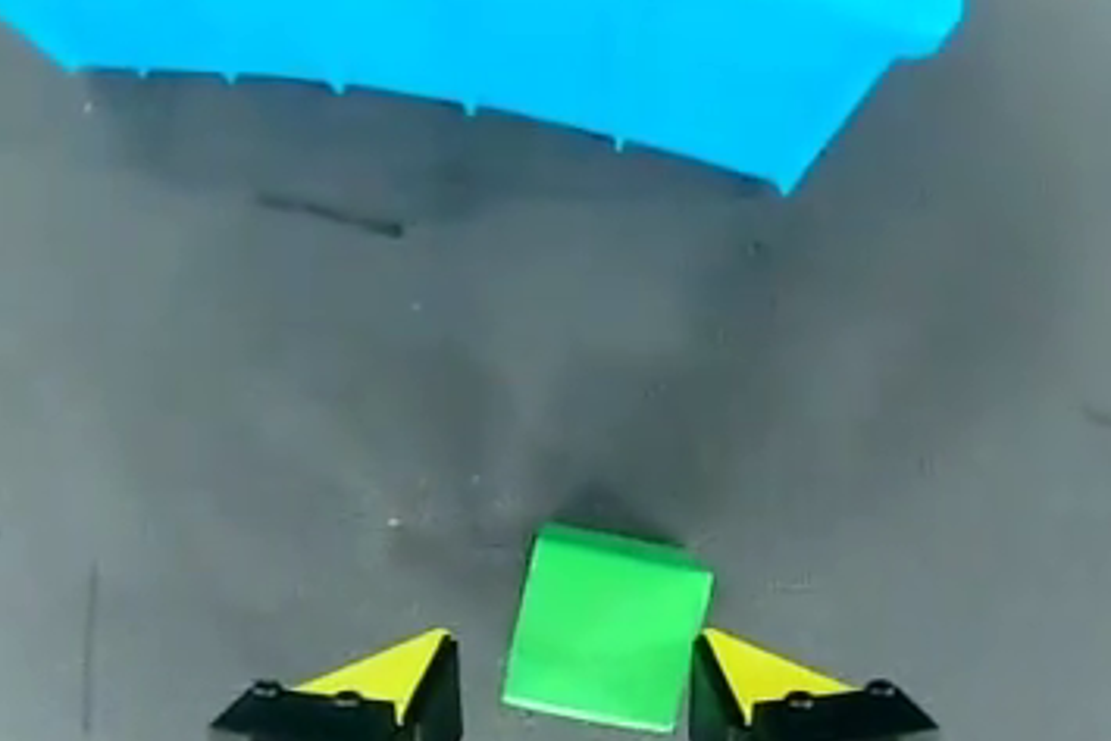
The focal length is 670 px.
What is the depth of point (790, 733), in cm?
7.2
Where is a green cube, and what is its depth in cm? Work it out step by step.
Location: (614, 608)
Edge pixels: (522, 610), (692, 649)
Span in the image = sqrt((692 - 522)^2 + (649 - 610)^2) = 174 px
Physical span ≈ 2.8 cm
Depth = focal length * physical span / span in the image = 670 * 2.8 / 174 = 10.8 cm
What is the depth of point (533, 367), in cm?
13.0
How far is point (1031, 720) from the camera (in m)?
0.125
